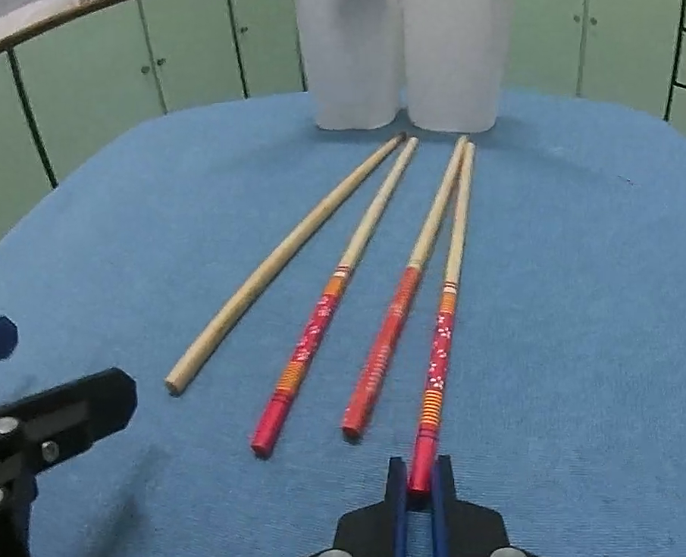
How much distance separates the camera from the surface at (135,18)?
1.315m
From the camera, how far is the surface at (301,553)?
0.106m
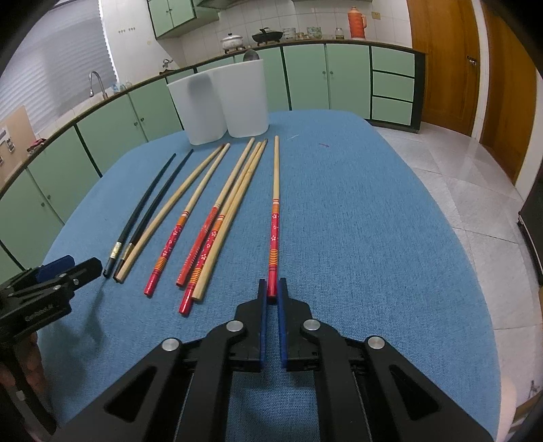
How much distance separates the camera from the surface at (229,124)?
0.298m
From the camera, how far is the surface at (412,273)?
0.115m
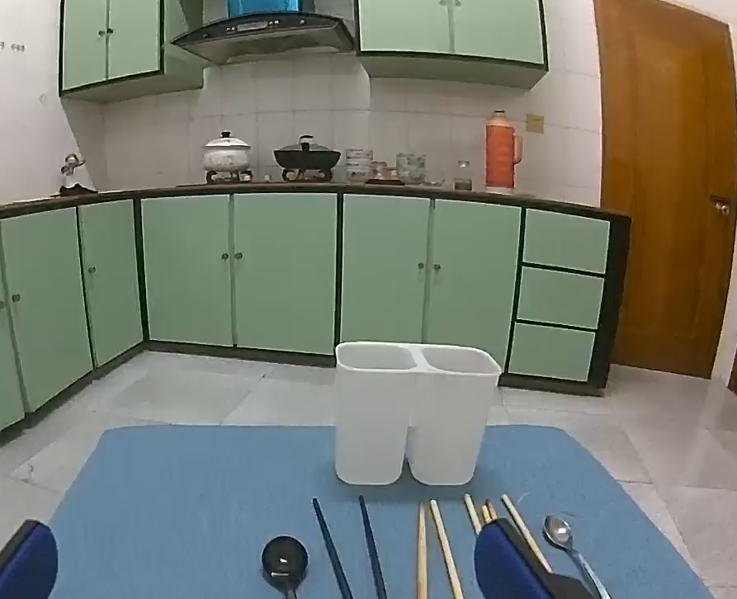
How much distance separates the camera from the surface at (687,503)?
1.288m
From the camera, how far is the surface at (445,285)?
2.062m
